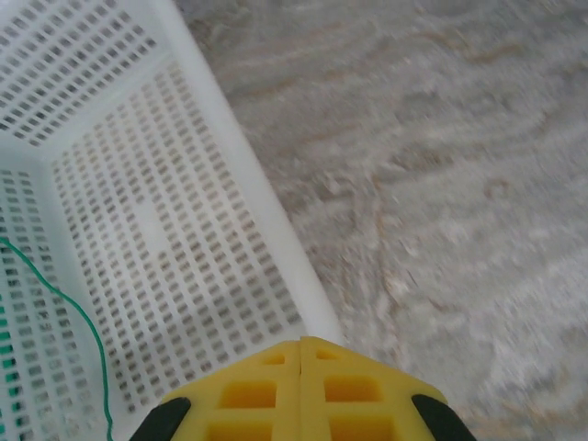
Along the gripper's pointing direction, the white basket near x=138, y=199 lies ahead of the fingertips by 22.1cm.
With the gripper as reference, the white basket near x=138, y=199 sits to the left.
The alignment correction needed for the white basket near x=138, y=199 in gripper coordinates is 13.7cm left and 4.4cm down.
